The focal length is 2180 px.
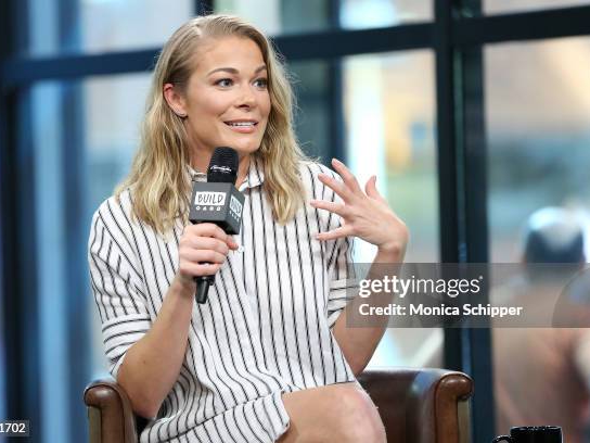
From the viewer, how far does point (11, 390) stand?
9.49 meters

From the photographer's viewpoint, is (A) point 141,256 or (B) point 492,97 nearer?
(A) point 141,256

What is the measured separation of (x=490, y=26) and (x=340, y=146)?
1.17 meters

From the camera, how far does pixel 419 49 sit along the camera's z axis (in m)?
7.98

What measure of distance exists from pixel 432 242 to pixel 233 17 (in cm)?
352

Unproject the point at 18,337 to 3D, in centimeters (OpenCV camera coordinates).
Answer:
(-120, 50, 950)

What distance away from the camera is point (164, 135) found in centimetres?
486

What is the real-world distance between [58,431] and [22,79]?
61.8 inches

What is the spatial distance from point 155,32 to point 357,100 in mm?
1084

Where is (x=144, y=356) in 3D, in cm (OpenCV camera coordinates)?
(-30, 27, 442)

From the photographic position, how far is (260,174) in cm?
484

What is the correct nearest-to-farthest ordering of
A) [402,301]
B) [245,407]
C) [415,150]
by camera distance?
[245,407], [402,301], [415,150]

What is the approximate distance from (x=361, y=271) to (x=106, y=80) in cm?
463

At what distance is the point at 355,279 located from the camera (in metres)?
4.86

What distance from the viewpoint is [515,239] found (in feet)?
26.4

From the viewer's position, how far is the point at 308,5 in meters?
8.77

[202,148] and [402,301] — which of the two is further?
[402,301]

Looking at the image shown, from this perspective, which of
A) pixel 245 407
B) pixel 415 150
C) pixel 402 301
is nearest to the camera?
pixel 245 407

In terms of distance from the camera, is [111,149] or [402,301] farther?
[111,149]

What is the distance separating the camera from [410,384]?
5173mm

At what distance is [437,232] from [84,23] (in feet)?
7.21

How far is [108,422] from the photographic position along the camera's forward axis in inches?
178

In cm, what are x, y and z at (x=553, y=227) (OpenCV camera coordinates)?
(95, 2, 801)
